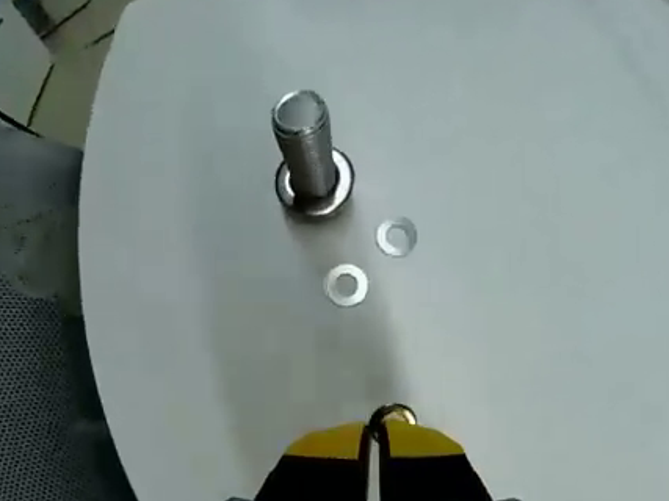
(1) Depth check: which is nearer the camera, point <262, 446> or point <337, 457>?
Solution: point <337, 457>
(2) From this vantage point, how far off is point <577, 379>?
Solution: about 13.0 centimetres
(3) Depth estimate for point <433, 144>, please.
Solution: about 16.8 centimetres
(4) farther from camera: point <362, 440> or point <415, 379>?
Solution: point <415, 379>
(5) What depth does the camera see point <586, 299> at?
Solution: about 14.1 centimetres
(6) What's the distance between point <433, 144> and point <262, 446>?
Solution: about 17.7 centimetres
